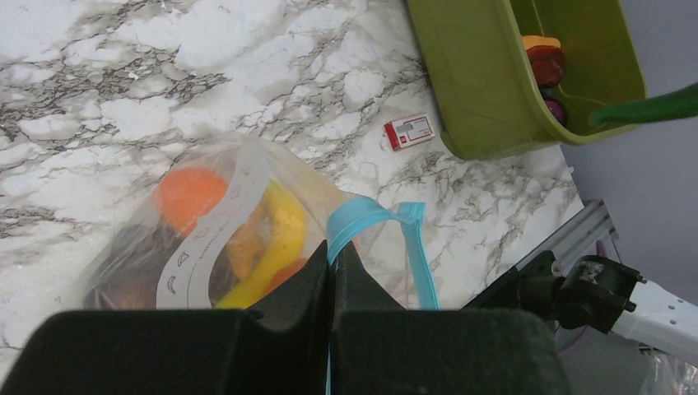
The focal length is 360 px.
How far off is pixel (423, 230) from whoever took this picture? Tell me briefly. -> Looks like 0.474 metres.
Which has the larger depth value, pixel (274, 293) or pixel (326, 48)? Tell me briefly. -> Pixel (326, 48) is deeper.
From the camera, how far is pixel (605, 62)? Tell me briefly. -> Its depth is about 0.527 metres.
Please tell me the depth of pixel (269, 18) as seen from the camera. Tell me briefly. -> 0.414 metres, roughly.
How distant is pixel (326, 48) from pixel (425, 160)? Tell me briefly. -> roughly 0.198 metres
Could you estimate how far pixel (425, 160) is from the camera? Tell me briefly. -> About 0.496 metres.
